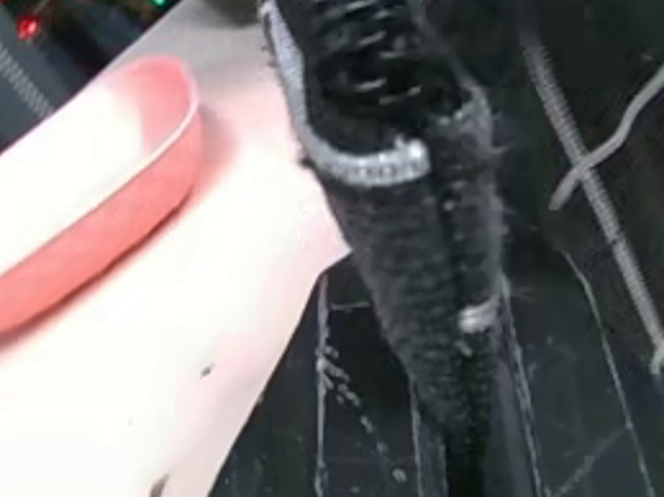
Along the viewing direction, how far away is the surface at x=572, y=121? Close to 108 millimeters.
The surface at x=572, y=121 from the surface at x=329, y=359, distance? Estimated: 50 millimeters.
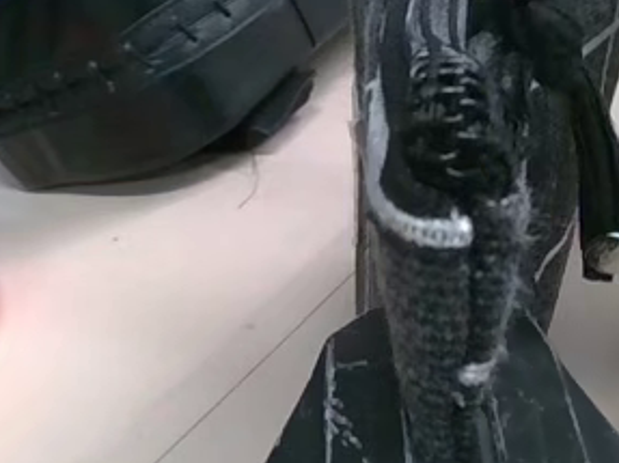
Along the viewing direction, how far away is the surface at x=421, y=401? Close to 66 millimeters.
The surface at x=432, y=151 from the surface at x=182, y=78, distance? Estimated: 345 millimeters.
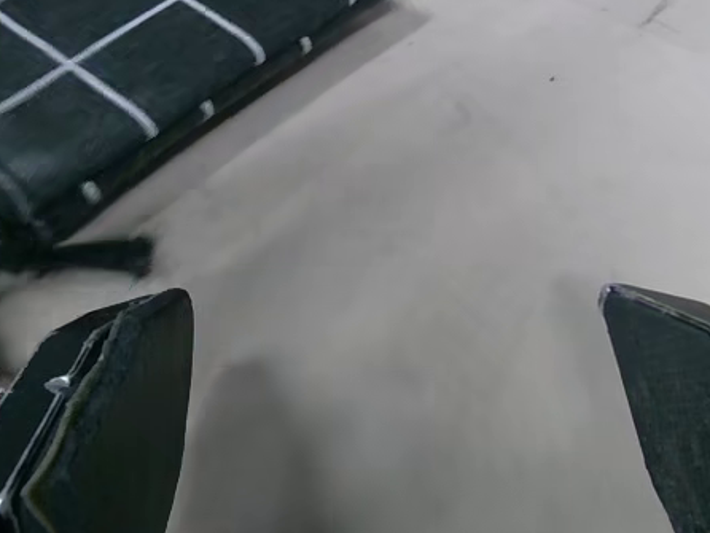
Along the viewing direction, how far away is the surface at x=382, y=274? Close to 123 millimeters.
The surface at x=382, y=274 from the surface at x=166, y=91, distance? Estimated: 62 millimeters.
